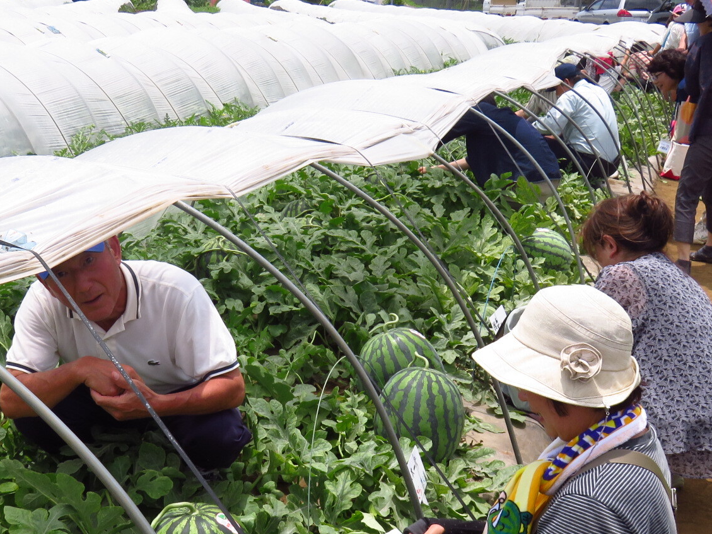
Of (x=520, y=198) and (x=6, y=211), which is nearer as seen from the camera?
(x=6, y=211)

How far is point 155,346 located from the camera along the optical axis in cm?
373

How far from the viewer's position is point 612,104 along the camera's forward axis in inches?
441

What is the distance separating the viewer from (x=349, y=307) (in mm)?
5821

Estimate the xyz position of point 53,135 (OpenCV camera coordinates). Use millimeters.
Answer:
(-3928, -1698, 11294)

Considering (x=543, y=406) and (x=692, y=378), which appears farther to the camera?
(x=692, y=378)

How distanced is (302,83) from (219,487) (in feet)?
46.2

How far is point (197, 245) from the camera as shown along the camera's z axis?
235 inches

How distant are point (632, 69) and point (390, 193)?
457 inches

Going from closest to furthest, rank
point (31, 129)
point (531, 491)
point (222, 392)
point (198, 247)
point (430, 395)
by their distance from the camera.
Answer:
point (531, 491) < point (222, 392) < point (430, 395) < point (198, 247) < point (31, 129)

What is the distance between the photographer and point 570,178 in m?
9.80

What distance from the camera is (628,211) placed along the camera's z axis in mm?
4158

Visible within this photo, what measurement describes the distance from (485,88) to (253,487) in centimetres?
497

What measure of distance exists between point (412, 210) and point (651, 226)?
3431 millimetres

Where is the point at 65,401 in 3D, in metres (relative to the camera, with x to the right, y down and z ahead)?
(-1.32, 0.61, 3.86)

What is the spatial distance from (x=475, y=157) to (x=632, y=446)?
6845 mm

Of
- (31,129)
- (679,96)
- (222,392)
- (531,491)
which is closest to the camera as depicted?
(531,491)

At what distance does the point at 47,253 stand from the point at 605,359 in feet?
5.59

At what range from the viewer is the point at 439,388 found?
185 inches

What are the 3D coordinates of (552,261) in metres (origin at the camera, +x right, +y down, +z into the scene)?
(1.57, -0.03, 7.19)

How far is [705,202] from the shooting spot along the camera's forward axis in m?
8.26

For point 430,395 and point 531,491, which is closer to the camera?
point 531,491

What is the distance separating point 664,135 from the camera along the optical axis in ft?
49.8
